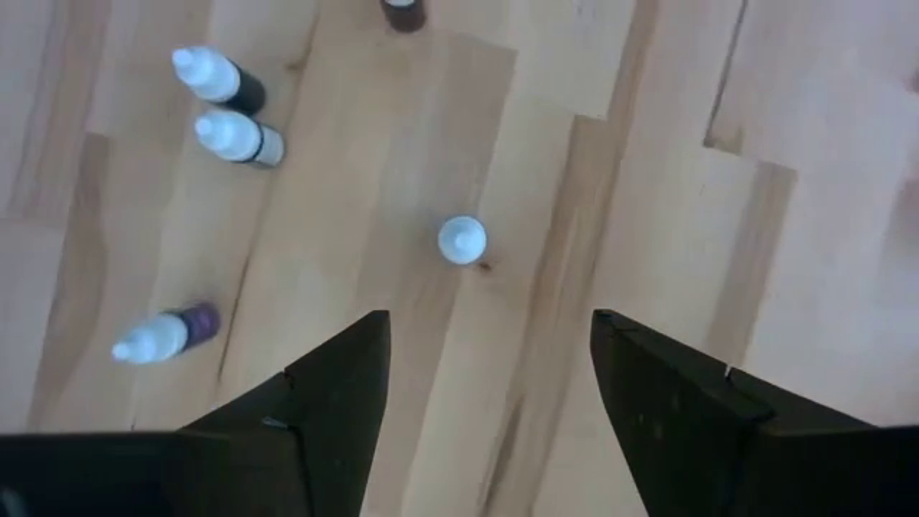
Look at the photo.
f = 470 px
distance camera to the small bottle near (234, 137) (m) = 0.17
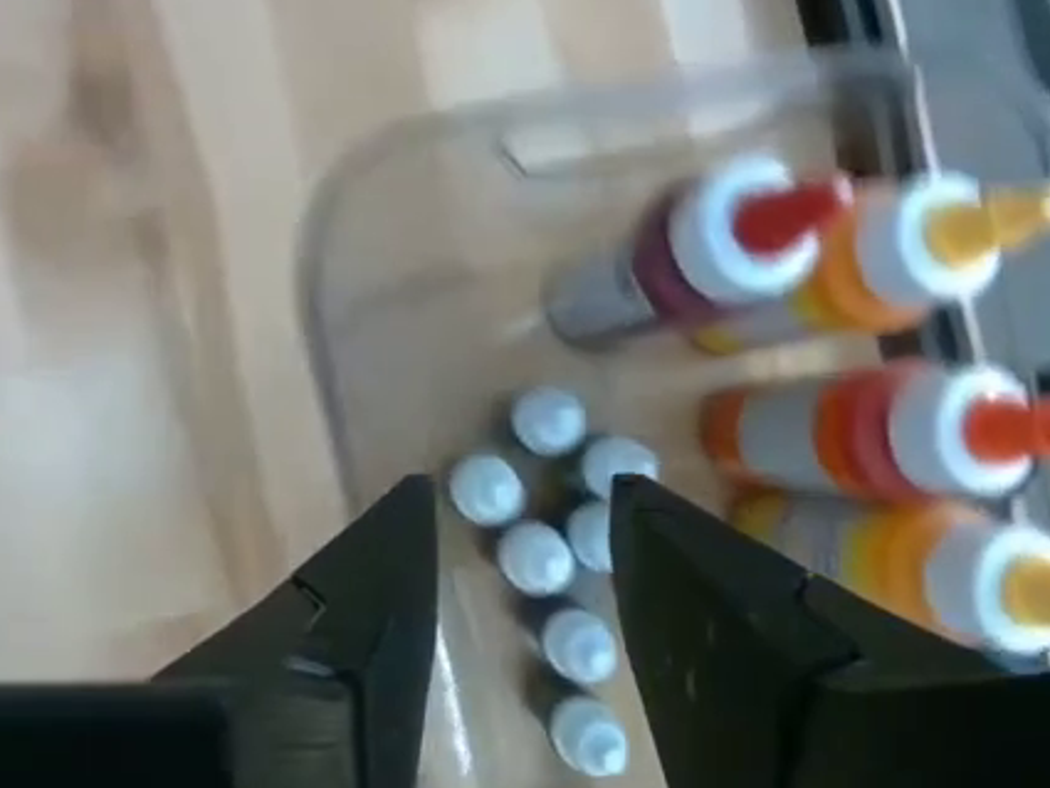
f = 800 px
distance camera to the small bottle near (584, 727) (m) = 0.23
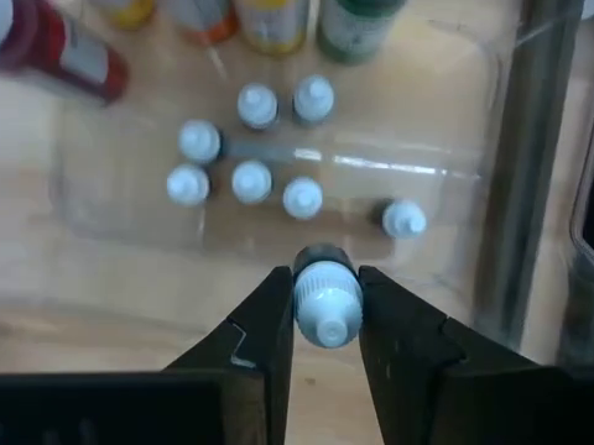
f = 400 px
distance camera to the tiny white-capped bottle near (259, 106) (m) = 0.17
